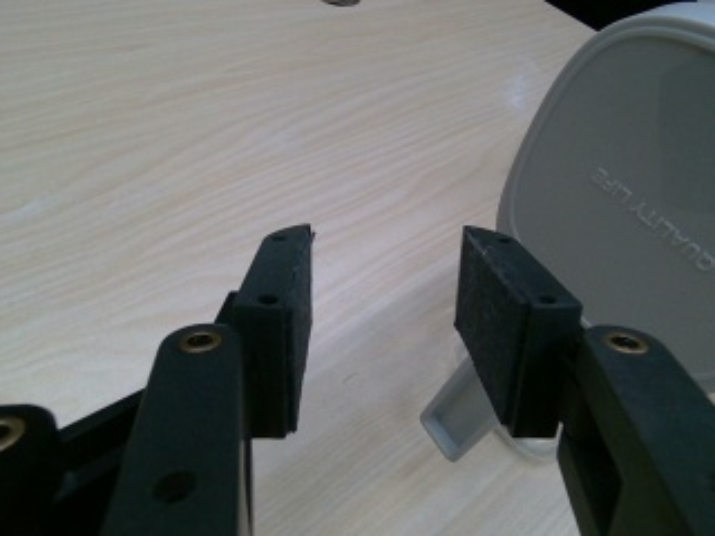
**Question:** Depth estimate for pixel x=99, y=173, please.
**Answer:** ~282 mm

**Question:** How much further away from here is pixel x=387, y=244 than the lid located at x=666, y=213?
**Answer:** ~180 mm

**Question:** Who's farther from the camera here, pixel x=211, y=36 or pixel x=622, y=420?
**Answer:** pixel x=211, y=36

